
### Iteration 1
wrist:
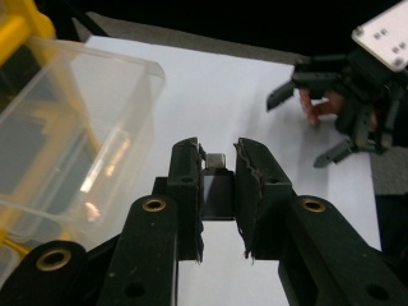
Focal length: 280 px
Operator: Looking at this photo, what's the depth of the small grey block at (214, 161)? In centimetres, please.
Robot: about 9.7 centimeters
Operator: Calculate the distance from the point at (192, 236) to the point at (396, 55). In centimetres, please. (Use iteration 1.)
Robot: about 28.0 centimeters

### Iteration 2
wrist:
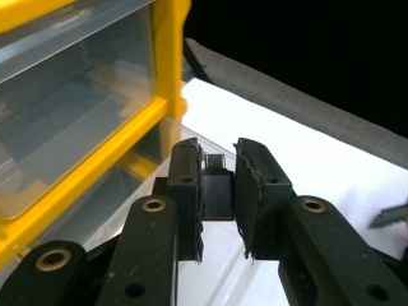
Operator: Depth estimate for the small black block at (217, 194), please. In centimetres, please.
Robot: about 9.7 centimeters
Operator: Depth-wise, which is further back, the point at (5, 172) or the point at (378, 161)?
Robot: the point at (378, 161)
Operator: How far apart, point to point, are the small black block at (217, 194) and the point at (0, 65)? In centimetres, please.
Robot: about 8.4 centimeters
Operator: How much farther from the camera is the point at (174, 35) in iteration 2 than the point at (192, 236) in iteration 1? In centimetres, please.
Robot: 7.7 centimeters
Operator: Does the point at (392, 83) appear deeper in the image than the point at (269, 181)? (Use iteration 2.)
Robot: yes
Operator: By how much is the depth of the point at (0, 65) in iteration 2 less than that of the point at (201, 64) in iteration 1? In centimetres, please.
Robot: 40.4 centimeters
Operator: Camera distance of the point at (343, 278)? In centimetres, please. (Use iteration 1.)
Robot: about 5.0 centimeters
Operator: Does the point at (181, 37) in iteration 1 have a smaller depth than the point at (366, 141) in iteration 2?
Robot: no
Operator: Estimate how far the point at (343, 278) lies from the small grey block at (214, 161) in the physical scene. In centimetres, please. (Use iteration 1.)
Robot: about 5.5 centimeters
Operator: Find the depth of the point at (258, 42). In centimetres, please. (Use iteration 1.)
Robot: about 155.3 centimeters
